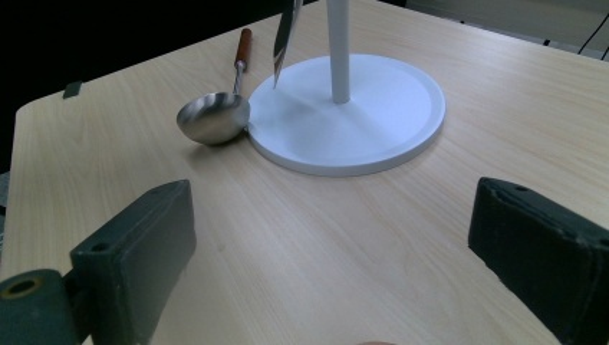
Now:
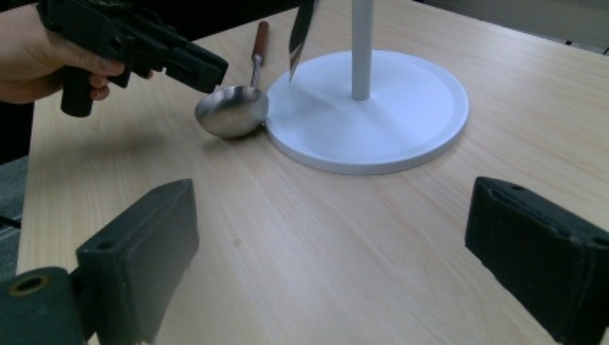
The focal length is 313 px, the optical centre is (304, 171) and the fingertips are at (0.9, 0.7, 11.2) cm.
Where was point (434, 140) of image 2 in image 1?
[412, 139]
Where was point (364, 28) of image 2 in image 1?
[340, 30]
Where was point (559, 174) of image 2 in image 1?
[532, 169]
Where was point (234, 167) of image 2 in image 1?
[218, 173]
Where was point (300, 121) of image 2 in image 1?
[283, 126]
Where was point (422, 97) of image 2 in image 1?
[401, 98]
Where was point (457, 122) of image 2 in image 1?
[434, 122]
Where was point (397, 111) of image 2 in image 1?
[376, 112]
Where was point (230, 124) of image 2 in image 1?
[212, 130]
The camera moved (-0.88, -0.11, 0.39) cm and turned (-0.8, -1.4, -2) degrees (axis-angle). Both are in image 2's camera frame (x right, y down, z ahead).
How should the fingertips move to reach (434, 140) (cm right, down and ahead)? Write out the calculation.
In image 1: (412, 139)
Lens distortion: small
Corrected for the turn = (412, 139) rotated by (0.8, 1.4, 2) degrees = (422, 138)
Shift in x = 422 − 434 = -12 px
Pixels from centre = 422 − 304 = 118 px
Depth = (focal length × move right − pixels from centre × move ahead) ÷ shift = (313 × (-0.88) − 118 × 0.39) ÷ (-12) = (-275.44 − 46.02) ÷ (-12) = -321.46 ÷ (-12) = 26.8 cm
Right of the camera = (x − centre x) × depth ÷ focal length = (434 − 304) × 26.8 ÷ 313 = 11.1 cm
Down from the camera = (y − centre y) × depth ÷ focal length = (140 − 171) × 26.8 ÷ 313 = -2.7 cm
Offset = (right, down, depth) − fingertips = (11.1, -2.7, 26.8) − (0.9, 0.7, 11.2) = (10.2, -3.4, 15.6) cm
Between the fingers? no
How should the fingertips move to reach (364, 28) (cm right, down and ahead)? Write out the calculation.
In image 1: (340, 30)
Lens distortion: small
Corrected for the turn = (340, 30) rotated by (0.8, 1.4, 2) degrees = (353, 26)
Shift in x = 353 − 364 = -11 px
Pixels from centre = 353 − 304 = 49 px
Depth = (focal length × move right − pixels from centre × move ahead) ÷ shift = (313 × (-0.88) − 49 × 0.39) ÷ (-11) = (-275.44 − 19.11) ÷ (-11) = -294.55 ÷ (-11) = 26.8 cm
Right of the camera ≈ 5.2 cm
Down from the camera ≈ -12.4 cm
Offset = (right, down, depth) − fingertips = (5.2, -12.4, 26.8) − (0.9, 0.7, 11.2) = (4.3, -13.1, 15.6) cm
Between the fingers? no
